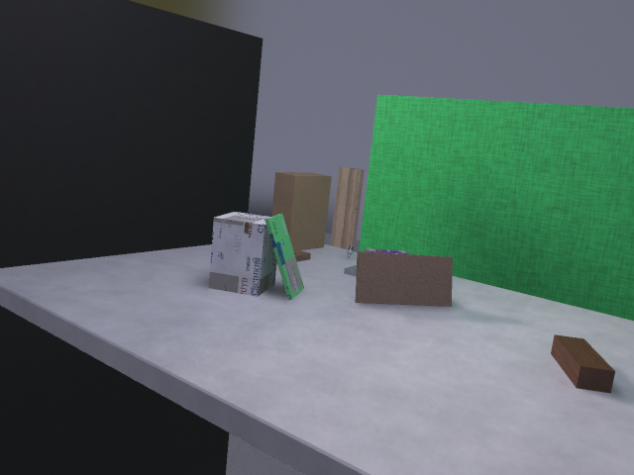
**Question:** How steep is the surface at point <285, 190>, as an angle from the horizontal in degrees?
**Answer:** about 90°

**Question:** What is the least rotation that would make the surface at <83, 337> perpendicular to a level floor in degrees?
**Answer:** about 0°

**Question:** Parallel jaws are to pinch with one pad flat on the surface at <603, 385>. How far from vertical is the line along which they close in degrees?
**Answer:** about 90°

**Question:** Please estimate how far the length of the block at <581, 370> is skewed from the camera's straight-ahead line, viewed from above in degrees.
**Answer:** about 6°

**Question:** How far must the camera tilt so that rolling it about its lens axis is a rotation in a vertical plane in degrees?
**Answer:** about 10°

